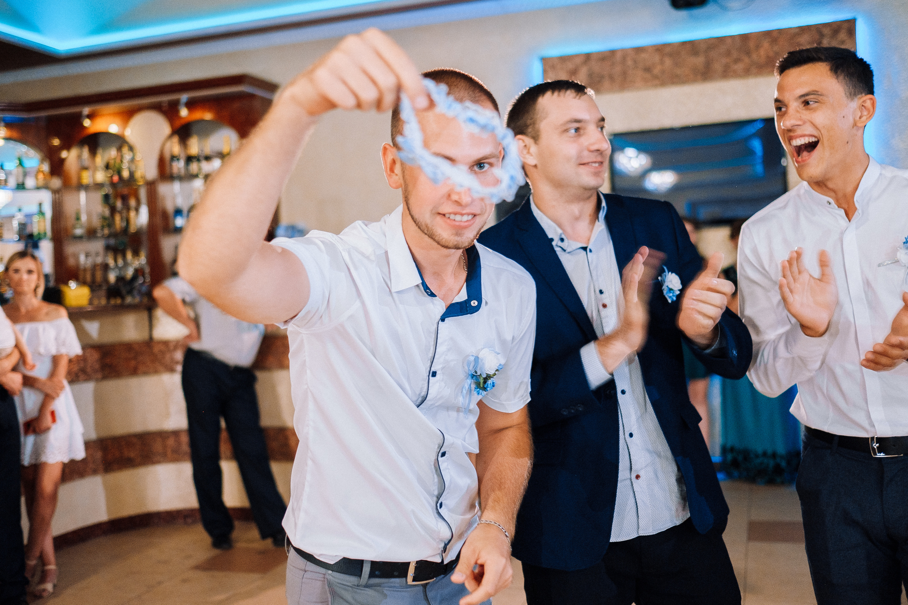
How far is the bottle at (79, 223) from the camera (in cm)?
737.7
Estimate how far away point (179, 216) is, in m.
6.66
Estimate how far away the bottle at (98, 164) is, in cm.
685.0
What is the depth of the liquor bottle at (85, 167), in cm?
735.0
